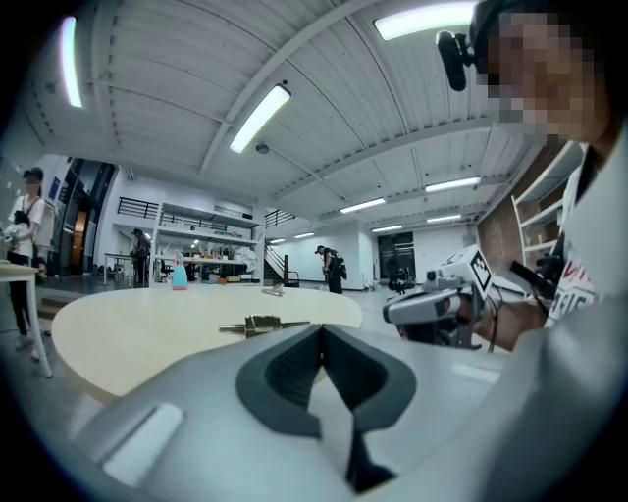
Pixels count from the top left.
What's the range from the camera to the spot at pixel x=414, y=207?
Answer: approximately 422.7 centimeters
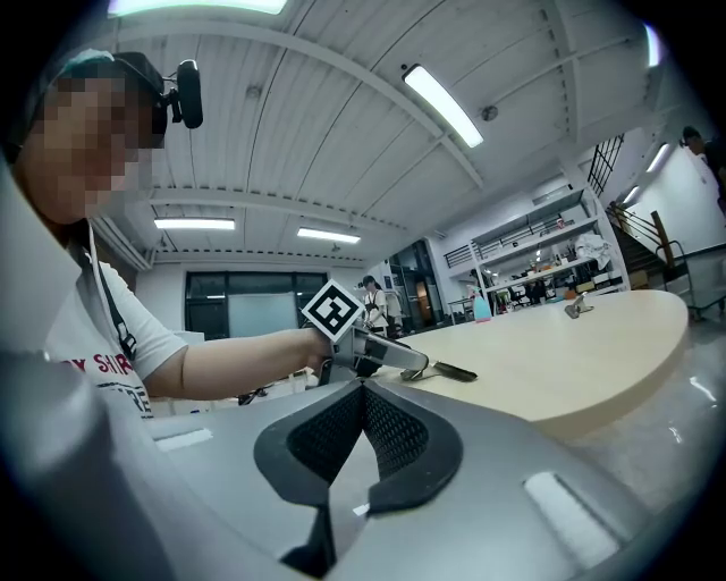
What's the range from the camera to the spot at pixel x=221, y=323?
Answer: approximately 326.0 centimeters
